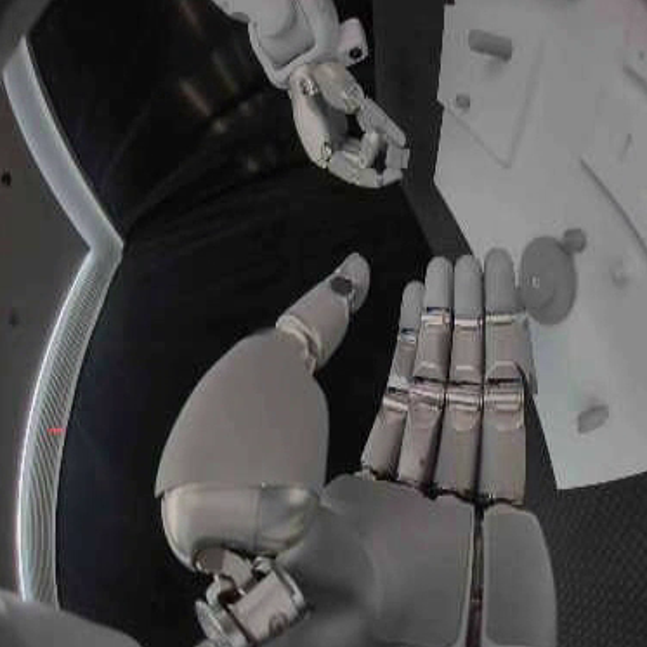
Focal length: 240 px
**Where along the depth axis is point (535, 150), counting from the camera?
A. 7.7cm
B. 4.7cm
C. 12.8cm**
C.

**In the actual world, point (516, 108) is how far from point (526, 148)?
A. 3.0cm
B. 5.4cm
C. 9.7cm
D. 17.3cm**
A.

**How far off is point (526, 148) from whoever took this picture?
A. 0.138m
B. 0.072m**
A.

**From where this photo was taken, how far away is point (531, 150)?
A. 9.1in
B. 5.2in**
B.

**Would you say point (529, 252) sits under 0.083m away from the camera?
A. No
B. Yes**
A.

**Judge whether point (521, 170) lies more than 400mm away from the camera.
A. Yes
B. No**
B.

